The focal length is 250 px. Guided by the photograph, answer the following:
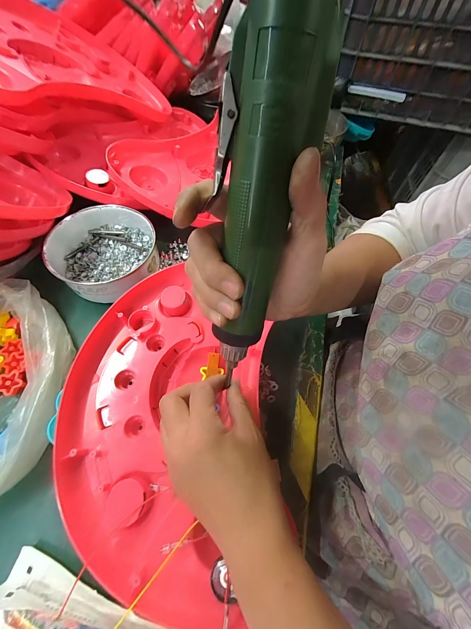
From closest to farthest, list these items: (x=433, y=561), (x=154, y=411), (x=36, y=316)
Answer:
(x=433, y=561) < (x=154, y=411) < (x=36, y=316)

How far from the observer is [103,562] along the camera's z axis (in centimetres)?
18.8

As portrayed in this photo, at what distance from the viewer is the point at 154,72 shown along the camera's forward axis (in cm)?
47.4

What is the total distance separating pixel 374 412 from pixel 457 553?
0.08m

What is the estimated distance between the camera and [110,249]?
1.246 ft

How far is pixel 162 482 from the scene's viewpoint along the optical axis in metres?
0.23

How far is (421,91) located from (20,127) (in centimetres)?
64.7

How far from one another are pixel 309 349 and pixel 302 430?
0.10 metres

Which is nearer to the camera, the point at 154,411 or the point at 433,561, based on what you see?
the point at 433,561

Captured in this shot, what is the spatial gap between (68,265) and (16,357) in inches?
5.53

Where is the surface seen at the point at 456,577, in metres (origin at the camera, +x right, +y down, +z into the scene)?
(0.115, 0.137, 0.128)

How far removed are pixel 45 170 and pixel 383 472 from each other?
502mm

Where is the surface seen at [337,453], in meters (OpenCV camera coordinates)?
(0.105, 0.142, 0.252)

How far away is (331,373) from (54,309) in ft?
1.20

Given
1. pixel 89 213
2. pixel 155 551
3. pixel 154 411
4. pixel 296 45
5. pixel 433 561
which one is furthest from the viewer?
pixel 89 213

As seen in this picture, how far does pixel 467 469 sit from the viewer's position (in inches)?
5.16

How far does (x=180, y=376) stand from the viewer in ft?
0.93

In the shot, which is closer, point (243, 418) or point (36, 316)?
point (243, 418)

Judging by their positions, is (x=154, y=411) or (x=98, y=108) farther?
(x=98, y=108)

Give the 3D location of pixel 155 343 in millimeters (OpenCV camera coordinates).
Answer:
(-99, 36, 304)

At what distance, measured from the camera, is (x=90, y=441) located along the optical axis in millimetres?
240

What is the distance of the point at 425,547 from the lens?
143 millimetres

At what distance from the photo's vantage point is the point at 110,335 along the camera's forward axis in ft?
0.97
